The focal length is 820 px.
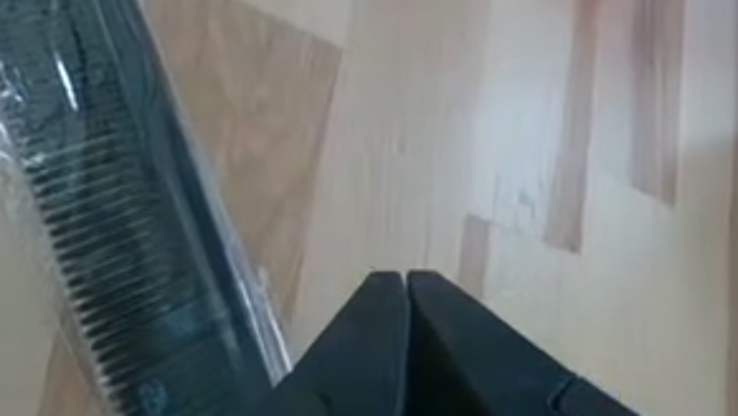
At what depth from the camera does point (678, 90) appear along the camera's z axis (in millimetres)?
268

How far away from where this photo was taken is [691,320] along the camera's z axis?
256 mm

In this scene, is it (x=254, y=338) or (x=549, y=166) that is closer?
(x=254, y=338)

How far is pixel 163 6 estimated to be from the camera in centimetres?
15.7

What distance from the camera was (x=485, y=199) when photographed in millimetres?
207

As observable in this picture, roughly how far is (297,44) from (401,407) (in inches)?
4.69

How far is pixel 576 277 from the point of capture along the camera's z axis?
0.738 ft

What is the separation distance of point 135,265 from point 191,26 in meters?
0.049

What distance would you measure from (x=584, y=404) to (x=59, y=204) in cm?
10.1

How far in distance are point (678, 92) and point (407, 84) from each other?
0.385ft

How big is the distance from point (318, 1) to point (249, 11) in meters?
0.018

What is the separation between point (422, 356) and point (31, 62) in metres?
0.092

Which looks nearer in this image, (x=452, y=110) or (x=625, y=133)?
(x=452, y=110)

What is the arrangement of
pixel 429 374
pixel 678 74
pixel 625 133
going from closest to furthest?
1. pixel 429 374
2. pixel 625 133
3. pixel 678 74

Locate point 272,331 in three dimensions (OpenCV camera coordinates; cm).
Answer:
(-1.9, 2.4, 16.5)

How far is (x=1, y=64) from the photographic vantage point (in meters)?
0.136

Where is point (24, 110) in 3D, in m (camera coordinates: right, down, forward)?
(-0.059, -0.017, 0.138)

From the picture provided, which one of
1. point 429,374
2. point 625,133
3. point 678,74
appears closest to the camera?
point 429,374

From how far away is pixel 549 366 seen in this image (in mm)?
78

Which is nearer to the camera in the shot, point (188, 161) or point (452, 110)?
point (188, 161)

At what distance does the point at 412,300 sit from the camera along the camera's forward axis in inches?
3.74

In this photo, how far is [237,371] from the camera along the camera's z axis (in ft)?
0.512

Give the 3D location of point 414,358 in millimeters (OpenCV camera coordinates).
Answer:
(5, 16, 87)
